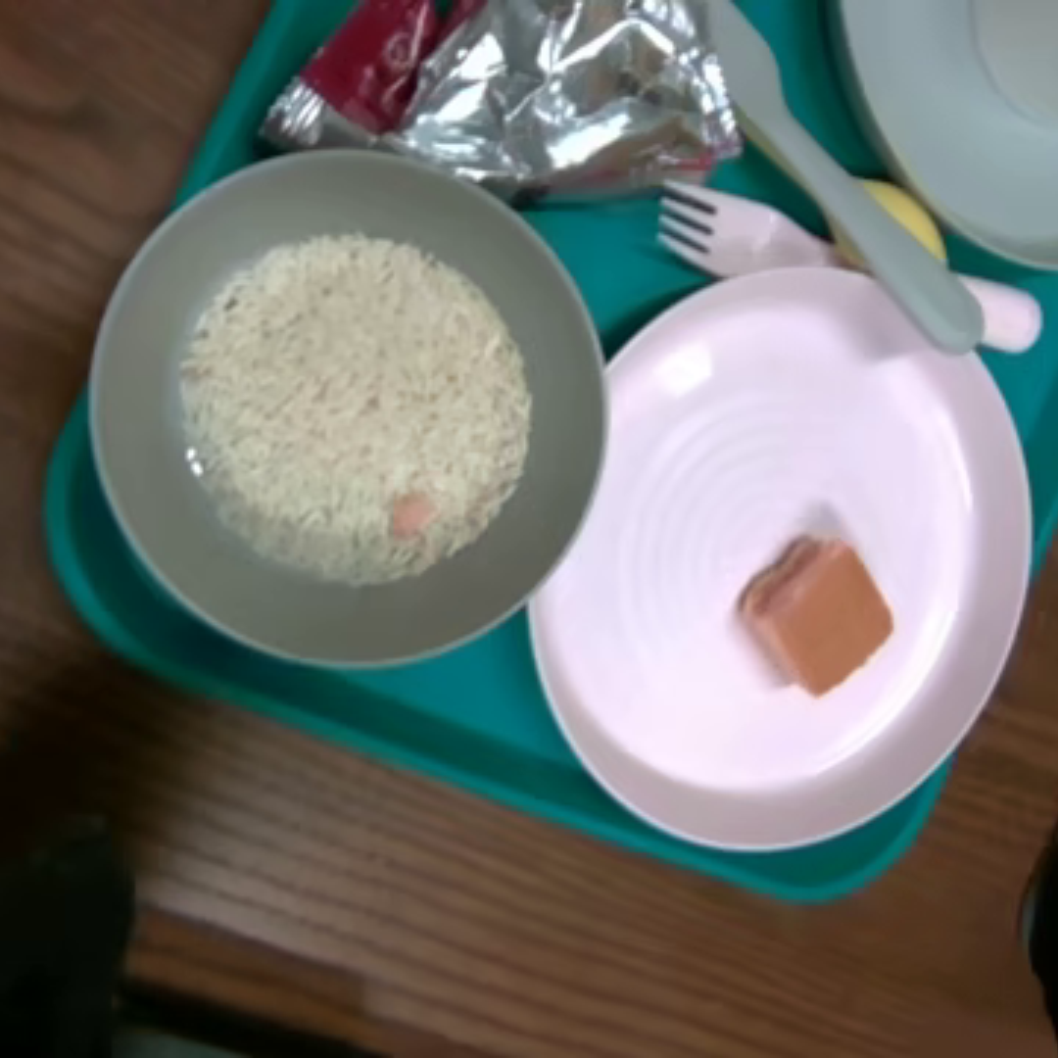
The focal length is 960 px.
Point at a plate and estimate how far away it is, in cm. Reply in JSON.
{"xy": [800, 424], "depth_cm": 31.7}
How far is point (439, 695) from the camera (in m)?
0.287
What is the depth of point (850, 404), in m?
0.322
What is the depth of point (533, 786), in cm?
28.8
